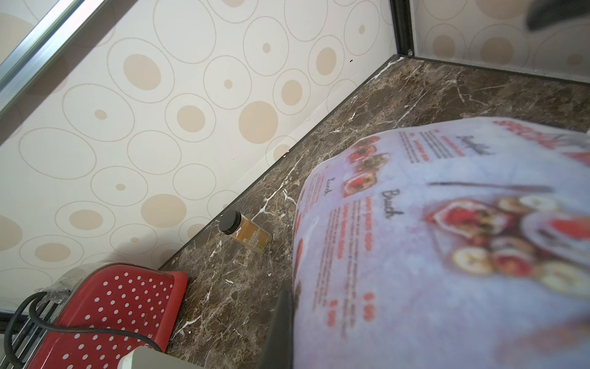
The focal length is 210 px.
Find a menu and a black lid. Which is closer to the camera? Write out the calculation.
Menu: at (441, 228), depth: about 6.9 cm
Black lid: at (230, 219), depth: about 36.8 cm
Comparison: 6.9 < 36.8
Closer: menu
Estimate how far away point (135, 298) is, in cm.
39.3
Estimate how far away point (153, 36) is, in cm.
37.2
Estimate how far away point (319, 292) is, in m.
0.073
